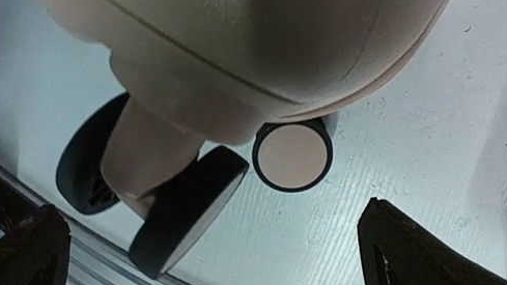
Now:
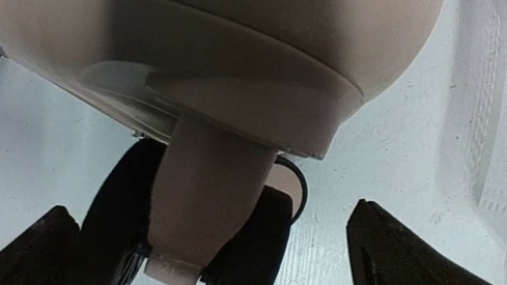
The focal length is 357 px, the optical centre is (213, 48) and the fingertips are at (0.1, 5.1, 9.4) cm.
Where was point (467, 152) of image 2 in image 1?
out of view
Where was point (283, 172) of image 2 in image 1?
[304, 135]
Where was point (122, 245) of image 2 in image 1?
[91, 169]
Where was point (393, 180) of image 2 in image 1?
[428, 171]
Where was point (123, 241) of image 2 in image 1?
[92, 167]
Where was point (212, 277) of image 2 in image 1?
[159, 204]
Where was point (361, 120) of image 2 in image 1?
[409, 101]
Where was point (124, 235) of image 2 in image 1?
[93, 163]
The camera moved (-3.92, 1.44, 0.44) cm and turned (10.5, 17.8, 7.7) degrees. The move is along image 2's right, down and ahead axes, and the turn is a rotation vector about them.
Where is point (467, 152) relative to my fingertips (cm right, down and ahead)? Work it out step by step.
In image 1: out of view, so can't triangulate
Depth ~ 24.0 cm
Right of the camera ~ 21.4 cm
Down from the camera ~ 8.8 cm
Offset = (right, down, depth) - fingertips = (21.4, 8.8, 24.0) - (0.1, 5.1, 9.4) = (21.3, 3.7, 14.6) cm
If I closed now, would that point be between the fingertips? no
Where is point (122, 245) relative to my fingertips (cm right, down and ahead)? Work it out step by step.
In image 1: (91, 169)
Lens distortion: noticeable, but triangulation still works here
With the camera's turn undone = (91, 169) rotated by (-10.5, -17.8, -7.7) degrees = (-45, 308)
Shift in x = -45 - 122 = -167 px
Pixels from centre = -45 - 213 = -258 px
Depth = (focal length * move right - pixels from centre * move ahead) / shift = (357 * (-3.92) - (-258) * 0.44) / (-167) = (-1399.44 - (-113.52)) / (-167) = -1285.92 / (-167) = 7.7 cm
Right of the camera ~ -2.2 cm
Down from the camera ~ 4.8 cm
Offset = (right, down, depth) - fingertips = (-2.2, 4.8, 7.7) - (0.1, 5.1, 9.4) = (-2.3, -0.3, -1.7) cm
If I closed now, would that point be between the fingertips? maybe
